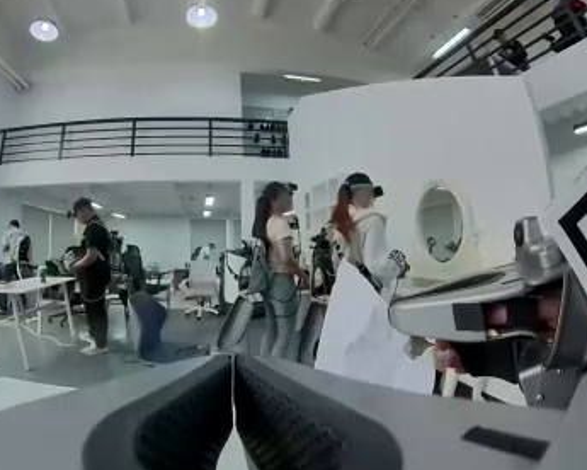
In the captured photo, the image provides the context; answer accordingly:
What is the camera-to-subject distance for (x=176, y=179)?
4948mm

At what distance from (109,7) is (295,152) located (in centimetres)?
553.8

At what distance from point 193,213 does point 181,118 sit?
127.51 inches

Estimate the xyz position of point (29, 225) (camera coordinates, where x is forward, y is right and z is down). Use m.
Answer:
(4.708, -7.075, -0.203)

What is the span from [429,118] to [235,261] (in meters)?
3.520

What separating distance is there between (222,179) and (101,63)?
4.265m

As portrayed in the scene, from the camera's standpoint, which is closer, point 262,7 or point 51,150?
point 51,150

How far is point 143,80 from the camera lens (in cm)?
471.4

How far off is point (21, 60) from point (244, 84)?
593.1cm

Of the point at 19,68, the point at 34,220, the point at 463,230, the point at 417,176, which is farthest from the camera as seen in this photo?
the point at 34,220

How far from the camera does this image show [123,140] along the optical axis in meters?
4.578

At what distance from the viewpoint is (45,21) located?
252.6cm

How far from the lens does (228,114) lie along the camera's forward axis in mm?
5443

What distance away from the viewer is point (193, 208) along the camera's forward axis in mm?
7056

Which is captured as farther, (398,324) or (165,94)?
(165,94)

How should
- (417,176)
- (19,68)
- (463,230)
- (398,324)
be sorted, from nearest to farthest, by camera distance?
1. (398,324)
2. (463,230)
3. (417,176)
4. (19,68)

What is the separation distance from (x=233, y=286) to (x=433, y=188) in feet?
11.142

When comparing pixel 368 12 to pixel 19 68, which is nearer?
pixel 19 68

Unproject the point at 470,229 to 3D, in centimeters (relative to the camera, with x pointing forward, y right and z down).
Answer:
(204.8, 148.6, -4.0)

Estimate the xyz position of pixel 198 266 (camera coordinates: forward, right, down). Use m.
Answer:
(4.749, -1.836, 0.632)

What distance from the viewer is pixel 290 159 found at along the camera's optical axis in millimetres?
5603

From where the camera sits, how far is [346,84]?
21.898 feet

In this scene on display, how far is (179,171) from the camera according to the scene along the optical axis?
497.9 cm
